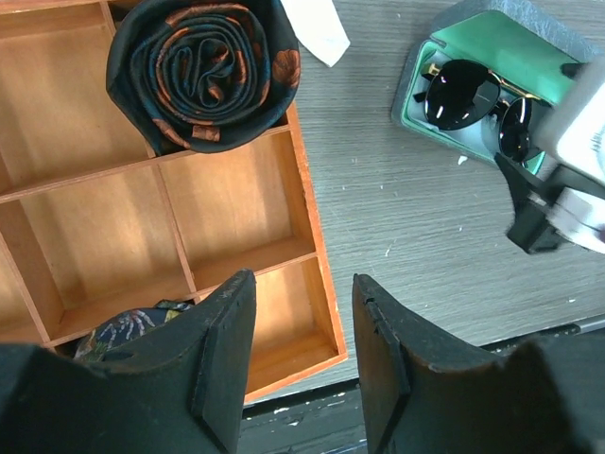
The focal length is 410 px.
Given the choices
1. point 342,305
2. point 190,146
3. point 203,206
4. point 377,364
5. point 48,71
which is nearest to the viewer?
point 377,364

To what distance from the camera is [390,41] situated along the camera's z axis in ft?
1.022

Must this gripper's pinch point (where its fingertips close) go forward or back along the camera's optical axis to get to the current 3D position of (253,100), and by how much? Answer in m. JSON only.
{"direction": "forward", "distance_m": 0.092}

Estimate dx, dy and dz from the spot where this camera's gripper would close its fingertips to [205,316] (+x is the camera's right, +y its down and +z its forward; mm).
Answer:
(-23, 3, -50)

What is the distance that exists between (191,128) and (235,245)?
10.0cm

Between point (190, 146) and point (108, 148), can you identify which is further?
point (108, 148)

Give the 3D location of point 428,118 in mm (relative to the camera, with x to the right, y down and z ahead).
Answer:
(101, -86, 324)

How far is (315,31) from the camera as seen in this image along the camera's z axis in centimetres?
28.2

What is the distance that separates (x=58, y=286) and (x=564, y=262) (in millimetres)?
473

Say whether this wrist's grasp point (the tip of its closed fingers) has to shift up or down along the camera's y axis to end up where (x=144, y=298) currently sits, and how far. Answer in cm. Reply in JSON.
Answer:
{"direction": "down", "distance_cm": 2.8}

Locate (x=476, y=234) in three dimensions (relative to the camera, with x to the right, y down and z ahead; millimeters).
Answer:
(165, 7, 382)

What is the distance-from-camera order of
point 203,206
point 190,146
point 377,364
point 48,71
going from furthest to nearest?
point 203,206 > point 48,71 > point 190,146 > point 377,364

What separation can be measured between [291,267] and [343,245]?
48 mm

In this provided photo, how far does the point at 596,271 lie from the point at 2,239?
0.548 m

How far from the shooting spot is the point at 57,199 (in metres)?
0.256

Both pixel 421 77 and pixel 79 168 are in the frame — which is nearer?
pixel 79 168

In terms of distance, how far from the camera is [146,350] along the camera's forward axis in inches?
3.03

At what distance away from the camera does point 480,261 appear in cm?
39.2

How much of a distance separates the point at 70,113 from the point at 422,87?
250 millimetres

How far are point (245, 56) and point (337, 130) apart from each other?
0.098 metres

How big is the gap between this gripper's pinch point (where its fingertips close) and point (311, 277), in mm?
159

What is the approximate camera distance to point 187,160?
277mm

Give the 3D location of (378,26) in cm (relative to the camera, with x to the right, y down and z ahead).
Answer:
(5.7, -15.1, 30.6)

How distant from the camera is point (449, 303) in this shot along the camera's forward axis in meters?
0.389

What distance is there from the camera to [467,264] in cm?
38.6

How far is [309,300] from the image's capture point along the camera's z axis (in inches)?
12.96

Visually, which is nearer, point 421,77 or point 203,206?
point 203,206
